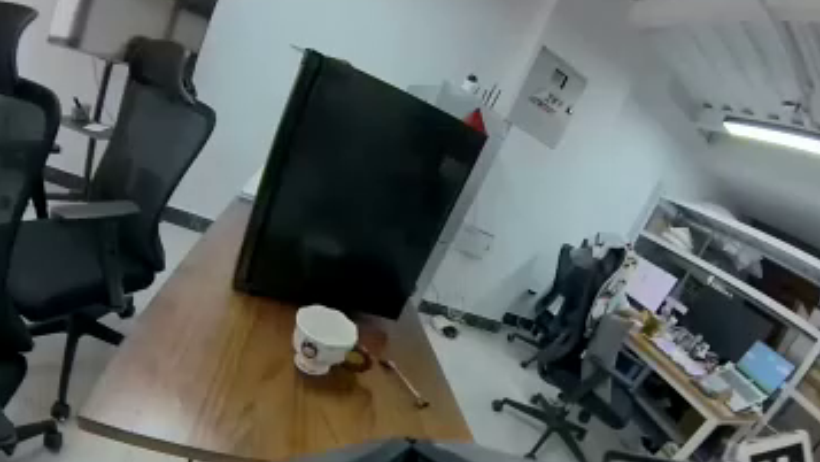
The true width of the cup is 10.3 cm.
